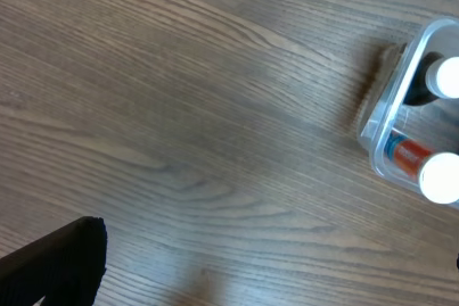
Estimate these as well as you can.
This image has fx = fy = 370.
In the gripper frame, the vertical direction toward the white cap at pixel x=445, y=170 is down.
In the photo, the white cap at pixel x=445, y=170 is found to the right of the gripper.
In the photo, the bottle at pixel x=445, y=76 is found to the right of the gripper.
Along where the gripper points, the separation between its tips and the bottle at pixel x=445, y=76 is 17.3 cm.
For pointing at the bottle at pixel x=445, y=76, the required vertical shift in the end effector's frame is down.
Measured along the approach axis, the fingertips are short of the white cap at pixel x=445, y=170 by 12.7 cm.
